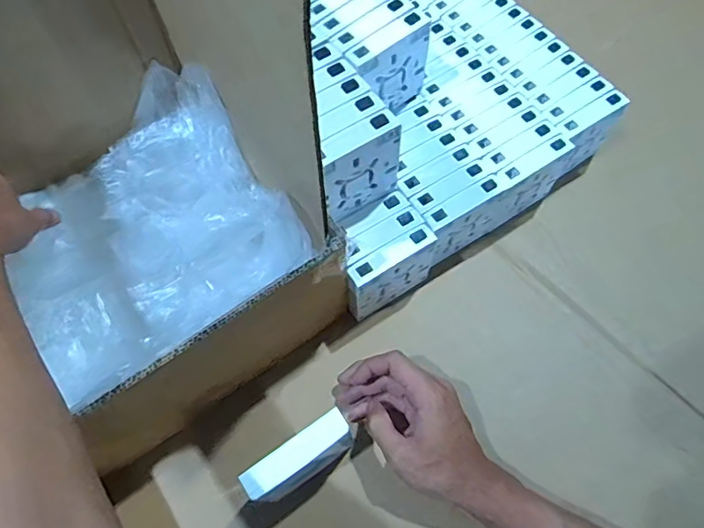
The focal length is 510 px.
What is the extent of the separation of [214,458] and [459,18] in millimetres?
521

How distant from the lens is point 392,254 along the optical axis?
0.446 meters

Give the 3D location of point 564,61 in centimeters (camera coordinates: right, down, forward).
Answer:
(22.4, -21.4, 53.2)

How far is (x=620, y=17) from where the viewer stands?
0.646 metres

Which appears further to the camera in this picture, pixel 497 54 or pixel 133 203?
pixel 497 54

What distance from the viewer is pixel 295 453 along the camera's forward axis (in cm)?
37.2

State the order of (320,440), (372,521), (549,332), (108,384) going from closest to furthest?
(108,384)
(320,440)
(372,521)
(549,332)

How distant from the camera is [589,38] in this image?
0.686 meters

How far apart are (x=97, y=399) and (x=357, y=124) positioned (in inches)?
10.55

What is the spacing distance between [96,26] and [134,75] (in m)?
0.062

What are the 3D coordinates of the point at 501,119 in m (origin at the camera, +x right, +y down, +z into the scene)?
(0.148, -0.144, 0.502)

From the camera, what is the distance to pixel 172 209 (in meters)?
0.443

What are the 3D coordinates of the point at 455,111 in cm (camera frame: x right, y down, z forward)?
(10.4, -15.4, 51.0)

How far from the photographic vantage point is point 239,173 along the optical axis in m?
0.481

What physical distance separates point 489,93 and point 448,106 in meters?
0.048

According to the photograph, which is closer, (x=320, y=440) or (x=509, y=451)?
(x=320, y=440)

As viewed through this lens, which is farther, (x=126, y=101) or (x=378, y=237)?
(x=126, y=101)

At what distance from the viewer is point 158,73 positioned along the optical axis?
51.9 cm

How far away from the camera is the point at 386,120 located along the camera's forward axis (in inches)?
15.52

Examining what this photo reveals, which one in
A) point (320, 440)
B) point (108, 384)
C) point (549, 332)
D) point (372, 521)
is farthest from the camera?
point (549, 332)

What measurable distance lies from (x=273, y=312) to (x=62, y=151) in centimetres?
28.0

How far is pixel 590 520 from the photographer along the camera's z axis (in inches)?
16.30

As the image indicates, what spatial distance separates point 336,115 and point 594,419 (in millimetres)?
353
